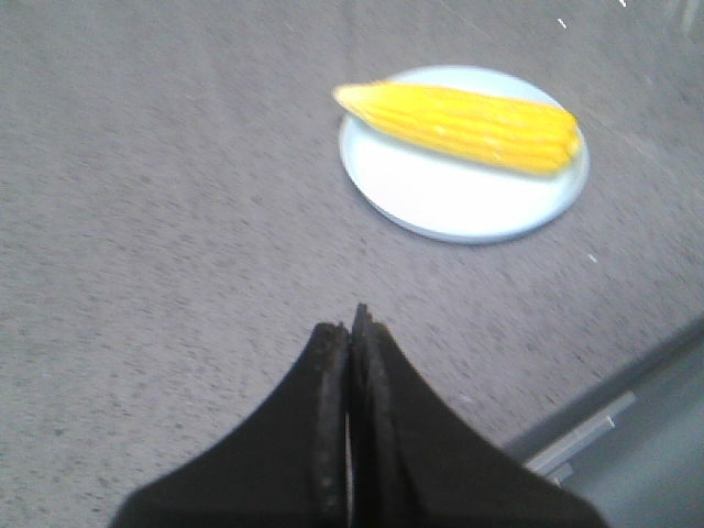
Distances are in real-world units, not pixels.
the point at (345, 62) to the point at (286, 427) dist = 47.9 centimetres
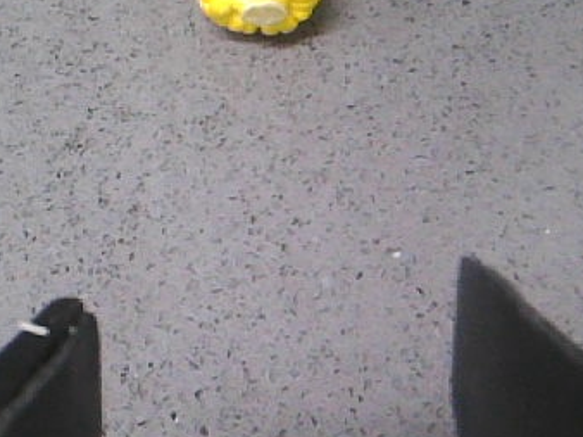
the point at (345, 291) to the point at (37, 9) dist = 17.1 centimetres
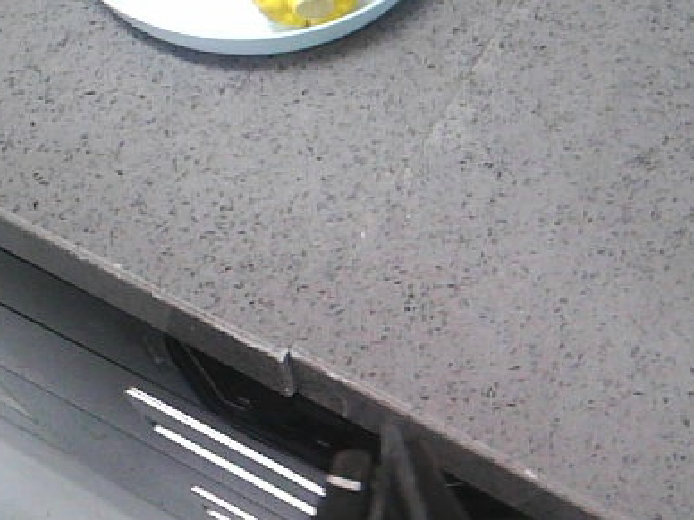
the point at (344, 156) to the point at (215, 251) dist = 6.8 centimetres
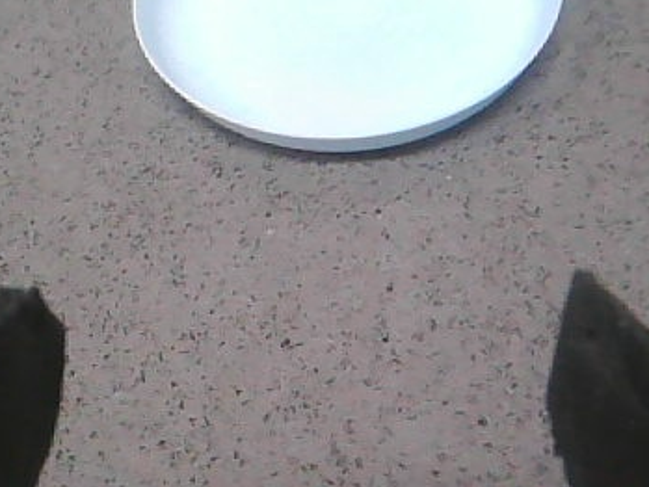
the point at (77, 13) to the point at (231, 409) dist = 21.3 centimetres
